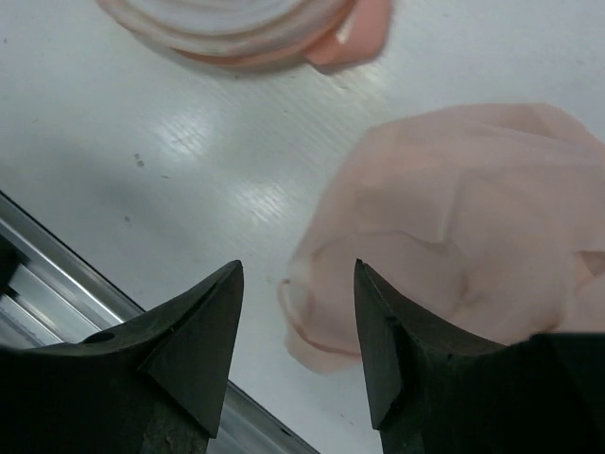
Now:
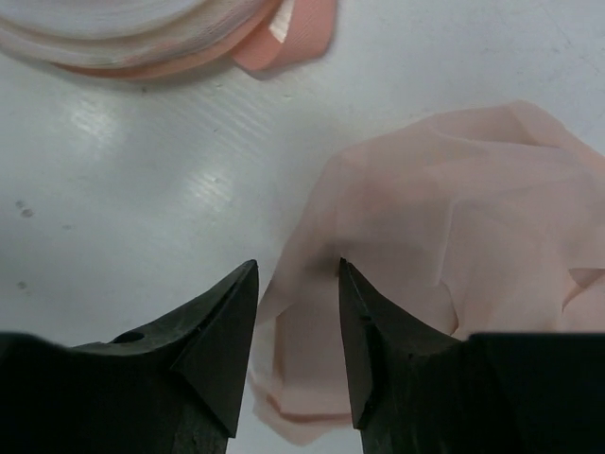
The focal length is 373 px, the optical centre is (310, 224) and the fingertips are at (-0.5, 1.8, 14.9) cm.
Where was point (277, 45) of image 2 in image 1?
[339, 47]
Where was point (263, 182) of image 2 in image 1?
[317, 153]
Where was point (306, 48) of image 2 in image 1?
[362, 51]
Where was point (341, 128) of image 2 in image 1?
[384, 115]
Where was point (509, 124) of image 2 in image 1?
[528, 118]
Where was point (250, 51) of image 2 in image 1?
[319, 50]
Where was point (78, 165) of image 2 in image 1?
[182, 130]
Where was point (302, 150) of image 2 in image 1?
[350, 131]
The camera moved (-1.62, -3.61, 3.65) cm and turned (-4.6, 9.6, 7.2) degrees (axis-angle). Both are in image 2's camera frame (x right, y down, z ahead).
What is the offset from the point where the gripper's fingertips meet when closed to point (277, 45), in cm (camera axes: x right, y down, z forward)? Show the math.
Same point in image 1: (339, 47)
Lens distortion: small
Without the rotation = (339, 47) rotated by (4.6, -9.6, -7.2) degrees = (251, 9)
Disparity in y = 9 - 45 = -36 px
Pixels from centre = 9 - 224 = -215 px
Depth = (focal length * move down - pixels from centre * move ahead) / disparity = (373 * (-3.61) - (-215) * 3.65) / (-36) = (-1346.53 - (-784.75)) / (-36) = -561.78 / (-36) = 15.6 cm
Right of the camera = (x - centre x) * depth / focal length = (277 - 310) * 15.6 / 373 = -1.4 cm
Down from the camera = (y - centre y) * depth / focal length = (45 - 224) * 15.6 / 373 = -7.5 cm
Offset = (right, down, depth) - fingertips = (-1.4, -7.5, 15.6) - (-0.5, 1.8, 14.9) = (-0.9, -9.3, 0.7) cm
Would the fingertips close on that exact spot? no
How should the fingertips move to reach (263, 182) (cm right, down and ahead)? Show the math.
Same point in image 1: (317, 153)
Lens distortion: small
Without the rotation = (317, 153) rotated by (4.6, -9.6, -7.2) degrees = (243, 124)
Disparity in y = 124 - 182 = -58 px
Pixels from centre = 124 - 224 = -100 px
Depth = (focal length * move down - pixels from centre * move ahead) / disparity = (373 * (-3.61) - (-100) * 3.65) / (-58) = (-1346.53 - (-365)) / (-58) = -981.53 / (-58) = 16.9 cm
Right of the camera = (x - centre x) * depth / focal length = (263 - 310) * 16.9 / 373 = -2.1 cm
Down from the camera = (y - centre y) * depth / focal length = (182 - 224) * 16.9 / 373 = -1.9 cm
Offset = (right, down, depth) - fingertips = (-2.1, -1.9, 16.9) - (-0.5, 1.8, 14.9) = (-1.6, -3.7, 2.0) cm
Would the fingertips close on that exact spot? no
